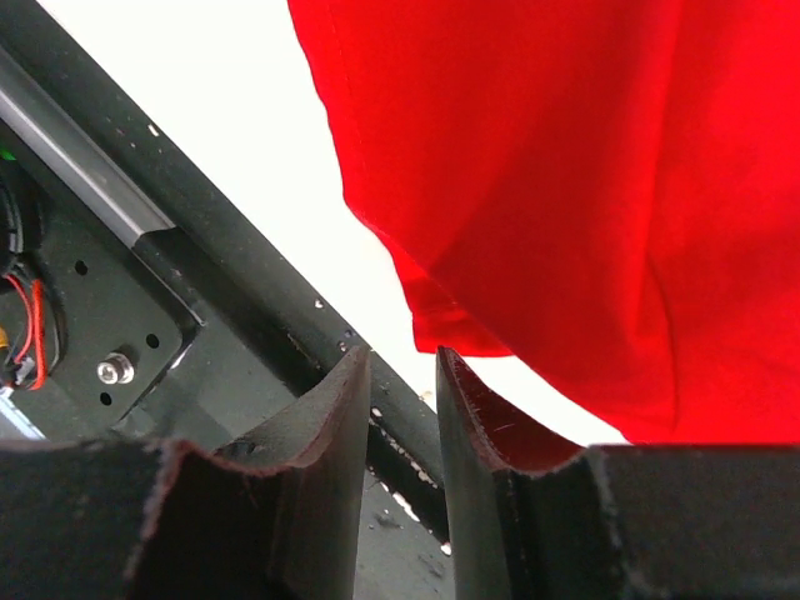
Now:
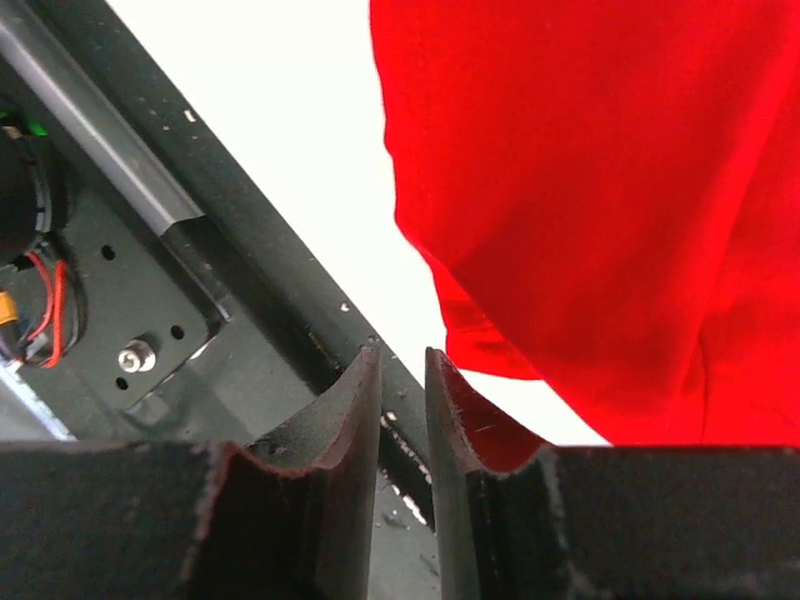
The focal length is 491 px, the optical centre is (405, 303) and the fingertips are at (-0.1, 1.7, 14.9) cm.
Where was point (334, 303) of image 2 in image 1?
[308, 301]
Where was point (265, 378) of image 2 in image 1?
[245, 382]
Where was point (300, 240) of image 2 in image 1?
[269, 242]
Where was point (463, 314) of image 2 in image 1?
[425, 295]
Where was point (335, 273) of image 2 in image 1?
[305, 271]
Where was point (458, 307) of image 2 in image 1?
[420, 288]
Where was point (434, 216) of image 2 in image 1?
[384, 196]
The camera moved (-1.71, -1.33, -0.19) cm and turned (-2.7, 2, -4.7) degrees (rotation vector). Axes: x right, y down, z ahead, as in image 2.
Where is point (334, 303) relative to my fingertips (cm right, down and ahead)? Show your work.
Same point in image 1: (308, 301)
Lens distortion: small
Without the rotation = (308, 301) rotated by (2.7, -2, 4.7) degrees = (291, 269)
Disparity in x = 291 - 334 = -43 px
Pixels from centre = 291 - 405 = -114 px
Depth = (focal length × move right - pixels from centre × move ahead) / disparity = (491 × (-1.71) - (-114) × (-0.19)) / (-43) = (-839.61 - 21.66) / (-43) = -861.27 / (-43) = 20.0 cm
Right of the camera = (x - centre x) × depth / focal length = (334 - 405) × 20.0 / 491 = -2.9 cm
Down from the camera = (y - centre y) × depth / focal length = (303 - 303) × 20.0 / 491 = 0.0 cm
From the fingertips = (right, down, depth) - fingertips = (-2.9, 0.0, 20.0) - (-0.1, 1.7, 14.9) = (-2.8, -1.7, 5.1) cm
Between the fingers? no
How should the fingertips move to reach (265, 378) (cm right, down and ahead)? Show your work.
Same point in image 1: (245, 382)
Lens distortion: small
Without the rotation = (245, 382) rotated by (2.7, -2, 4.7) degrees = (222, 345)
Disparity in x = 222 - 265 = -43 px
Pixels from centre = 222 - 405 = -183 px
Depth = (focal length × move right - pixels from centre × move ahead) / disparity = (491 × (-1.71) - (-183) × (-0.19)) / (-43) = (-839.61 - 34.77) / (-43) = -874.38 / (-43) = 20.3 cm
Right of the camera = (x - centre x) × depth / focal length = (265 - 405) × 20.3 / 491 = -5.8 cm
Down from the camera = (y - centre y) × depth / focal length = (378 - 303) × 20.3 / 491 = 3.1 cm
From the fingertips = (right, down, depth) - fingertips = (-5.8, 3.1, 20.3) - (-0.1, 1.7, 14.9) = (-5.7, 1.4, 5.4) cm
Between the fingers? no
